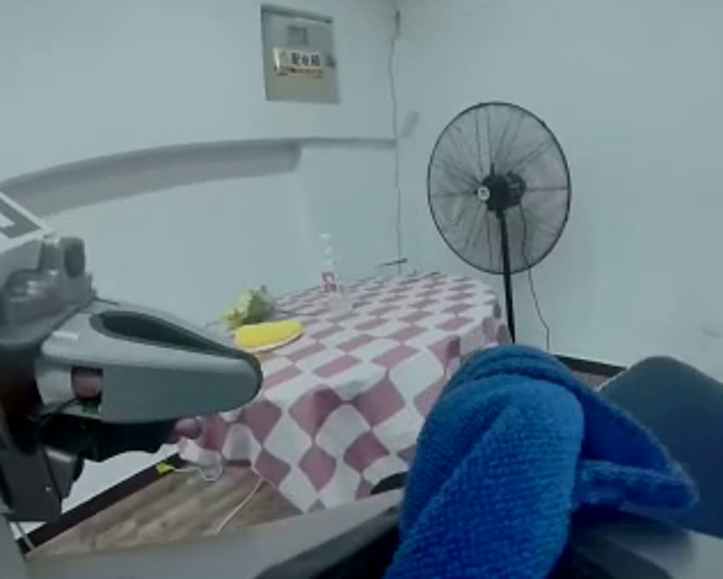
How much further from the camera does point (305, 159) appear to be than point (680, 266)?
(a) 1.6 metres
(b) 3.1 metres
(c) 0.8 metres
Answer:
(c) 0.8 metres
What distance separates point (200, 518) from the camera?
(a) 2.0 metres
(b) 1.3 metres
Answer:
(b) 1.3 metres
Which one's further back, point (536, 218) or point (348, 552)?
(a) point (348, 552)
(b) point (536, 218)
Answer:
(b) point (536, 218)
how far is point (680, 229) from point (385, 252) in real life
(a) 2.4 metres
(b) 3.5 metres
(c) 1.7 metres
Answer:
(c) 1.7 metres
